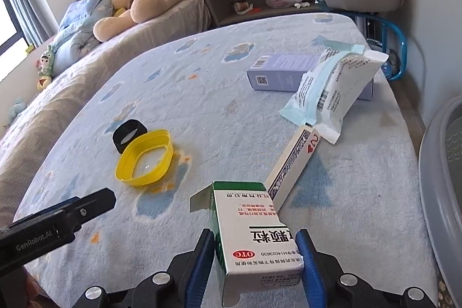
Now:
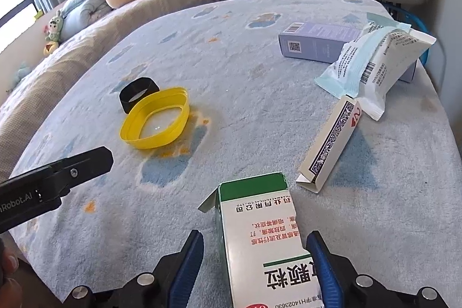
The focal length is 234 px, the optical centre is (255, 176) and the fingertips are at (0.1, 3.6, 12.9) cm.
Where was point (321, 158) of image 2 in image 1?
[276, 184]
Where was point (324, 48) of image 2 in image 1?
[288, 79]
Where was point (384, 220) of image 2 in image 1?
[336, 234]
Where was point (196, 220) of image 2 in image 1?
[182, 244]
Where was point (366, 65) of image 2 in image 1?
[321, 94]
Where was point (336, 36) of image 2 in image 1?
[297, 66]
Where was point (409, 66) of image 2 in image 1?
[365, 86]
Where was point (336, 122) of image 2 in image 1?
[292, 150]
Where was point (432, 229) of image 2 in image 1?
[384, 238]
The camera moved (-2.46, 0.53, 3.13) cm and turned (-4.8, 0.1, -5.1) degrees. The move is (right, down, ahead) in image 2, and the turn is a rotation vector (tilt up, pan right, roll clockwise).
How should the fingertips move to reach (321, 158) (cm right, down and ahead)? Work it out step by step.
Same point in image 1: (276, 184)
Lens distortion: small
Without the rotation = (276, 184) rotated by (4.8, -0.1, 5.1) degrees = (276, 166)
Shift in x = 276 - 321 = -45 px
Pixels from centre = 276 - 255 = 21 px
Depth = (focal length × move right - pixels from centre × move ahead) / shift = (234 × (-2.46) - 21 × 3.13) / (-45) = (-575.64 - 65.73) / (-45) = -641.37 / (-45) = 14.3 cm
Right of the camera = (x - centre x) × depth / focal length = (321 - 255) × 14.3 / 234 = 4.0 cm
Down from the camera = (y - centre y) × depth / focal length = (158 - 176) × 14.3 / 234 = -1.1 cm
Offset = (right, down, depth) - fingertips = (4.0, -1.1, 14.3) - (0.1, 3.6, 12.9) = (3.9, -4.7, 1.4) cm
Is that point where the fingertips would close? no
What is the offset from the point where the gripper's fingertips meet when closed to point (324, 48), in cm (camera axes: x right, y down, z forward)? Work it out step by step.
Same point in image 1: (288, 79)
Lens distortion: too large to triangulate
Estimated depth ≈ 21.4 cm
Right of the camera ≈ 7.3 cm
Down from the camera ≈ -13.5 cm
Offset = (right, down, depth) - fingertips = (7.3, -13.5, 21.4) - (0.1, 3.6, 12.9) = (7.2, -17.1, 8.5) cm
Is that point where the fingertips would close? no
